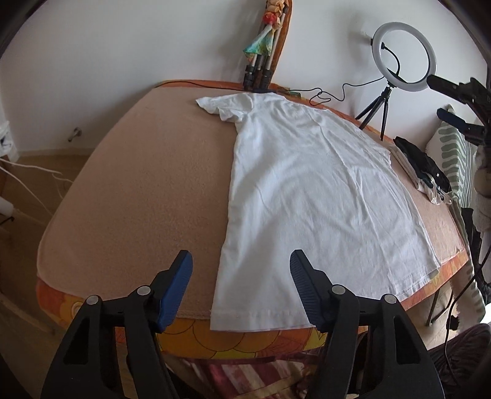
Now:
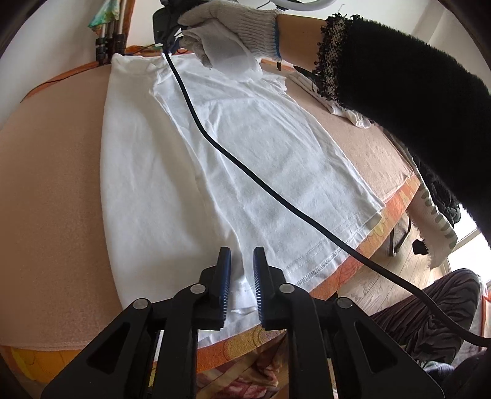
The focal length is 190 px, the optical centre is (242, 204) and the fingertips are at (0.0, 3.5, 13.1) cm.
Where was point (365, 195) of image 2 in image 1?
[432, 255]
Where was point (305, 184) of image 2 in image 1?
[404, 241]
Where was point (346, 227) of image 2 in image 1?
[419, 272]
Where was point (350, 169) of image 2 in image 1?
[425, 236]
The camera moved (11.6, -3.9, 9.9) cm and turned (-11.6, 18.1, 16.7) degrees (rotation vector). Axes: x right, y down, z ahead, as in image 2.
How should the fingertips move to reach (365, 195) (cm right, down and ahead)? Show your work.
Same point in image 1: (432, 255)
Lens distortion: too large to triangulate
Estimated depth ≈ 21.9 cm
Right of the camera ≈ 16.8 cm
Down from the camera ≈ -1.2 cm
Offset = (right, down, depth) − fingertips = (16.8, -1.2, 21.9) − (0.0, 3.5, 13.1) = (16.8, -4.7, 8.8) cm
Would the fingertips close on that exact spot? no
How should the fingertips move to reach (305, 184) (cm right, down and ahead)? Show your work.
Same point in image 1: (404, 241)
Lens distortion: too large to triangulate
Estimated depth ≈ 19.9 cm
Right of the camera ≈ 6.9 cm
Down from the camera ≈ -2.1 cm
Offset = (right, down, depth) − fingertips = (6.9, -2.1, 19.9) − (0.0, 3.5, 13.1) = (6.9, -5.6, 6.8) cm
Would the fingertips close on that exact spot? no
